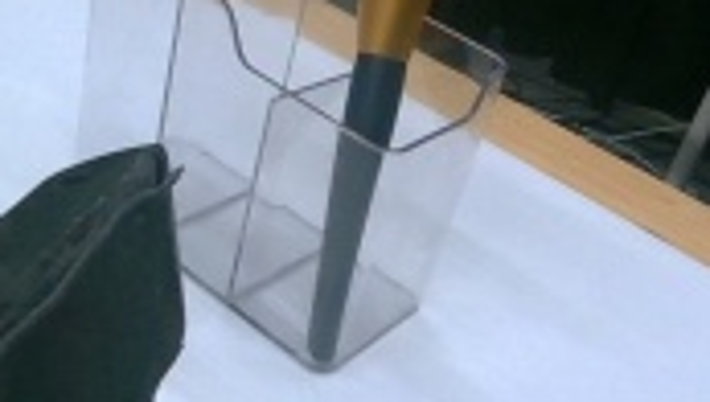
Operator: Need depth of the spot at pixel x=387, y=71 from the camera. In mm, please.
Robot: Close to 280 millimeters.
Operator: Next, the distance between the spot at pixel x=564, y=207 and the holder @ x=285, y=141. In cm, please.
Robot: It comes to 19.2 centimeters.
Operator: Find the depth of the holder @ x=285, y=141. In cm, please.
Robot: About 26.4 centimeters from the camera.
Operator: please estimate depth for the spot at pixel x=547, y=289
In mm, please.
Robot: I'd say 360 millimeters.
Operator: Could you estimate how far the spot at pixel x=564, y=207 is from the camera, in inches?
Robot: Looks like 16.3 inches.
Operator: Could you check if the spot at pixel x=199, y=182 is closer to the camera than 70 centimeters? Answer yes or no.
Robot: yes
